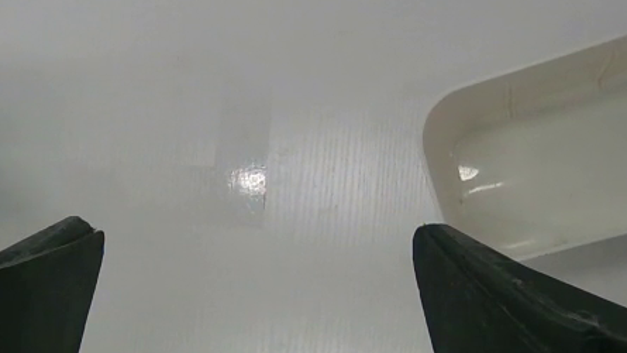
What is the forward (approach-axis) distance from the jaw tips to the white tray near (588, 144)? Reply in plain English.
In the pointing direction, the distance still to close between the jaws and the white tray is 157 millimetres.
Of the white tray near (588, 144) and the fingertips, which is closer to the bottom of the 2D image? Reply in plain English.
The fingertips are nearer the bottom of the 2D image than the white tray near (588, 144).
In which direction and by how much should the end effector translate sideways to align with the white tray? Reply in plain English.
Lining my fingers up with the white tray takes a sideways move of 213 millimetres to the right.
